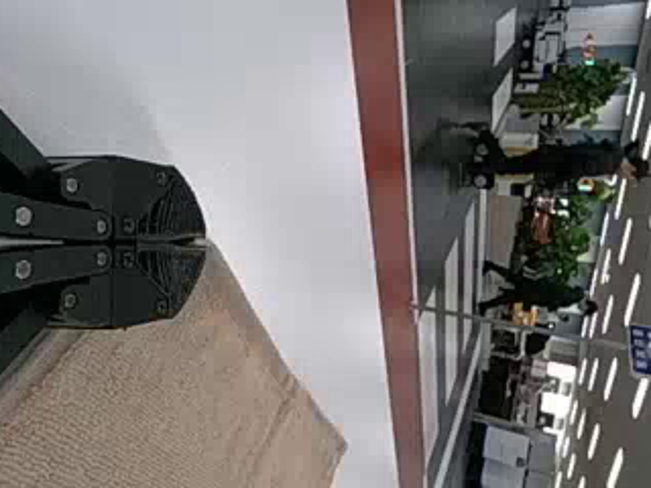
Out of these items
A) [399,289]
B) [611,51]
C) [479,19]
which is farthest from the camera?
[611,51]

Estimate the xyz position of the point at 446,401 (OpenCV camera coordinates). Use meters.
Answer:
(1.606, 2.089, 5.738)

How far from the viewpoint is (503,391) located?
820.9 cm

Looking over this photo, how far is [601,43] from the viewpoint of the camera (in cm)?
1186.2

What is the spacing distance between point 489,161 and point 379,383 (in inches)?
196.23

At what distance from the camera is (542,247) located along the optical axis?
1001.3 centimetres

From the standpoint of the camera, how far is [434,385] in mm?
5064

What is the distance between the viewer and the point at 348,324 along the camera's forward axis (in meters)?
0.439

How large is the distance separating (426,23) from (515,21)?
4936 mm

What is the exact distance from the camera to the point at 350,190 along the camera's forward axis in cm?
40.5

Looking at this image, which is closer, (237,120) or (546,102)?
(237,120)

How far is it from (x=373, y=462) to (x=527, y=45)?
9.449m

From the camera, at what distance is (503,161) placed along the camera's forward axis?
4949 millimetres

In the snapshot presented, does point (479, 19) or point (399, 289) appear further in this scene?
point (479, 19)

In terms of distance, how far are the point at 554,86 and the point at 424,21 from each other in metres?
6.085

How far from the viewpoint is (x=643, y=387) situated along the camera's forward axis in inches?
251.25

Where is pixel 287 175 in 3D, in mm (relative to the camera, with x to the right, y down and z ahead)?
(-26, -48, 313)
